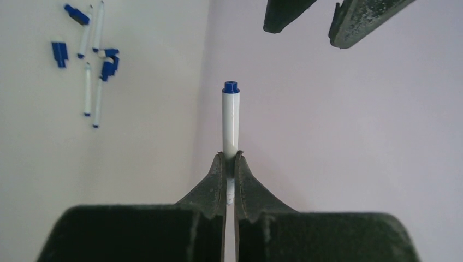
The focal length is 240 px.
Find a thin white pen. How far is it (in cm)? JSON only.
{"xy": [87, 107], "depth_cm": 37.3}
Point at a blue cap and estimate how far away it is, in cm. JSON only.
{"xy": [230, 89], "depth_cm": 12.6}
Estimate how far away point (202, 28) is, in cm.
78.9
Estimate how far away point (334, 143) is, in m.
0.71
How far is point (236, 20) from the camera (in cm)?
82.0
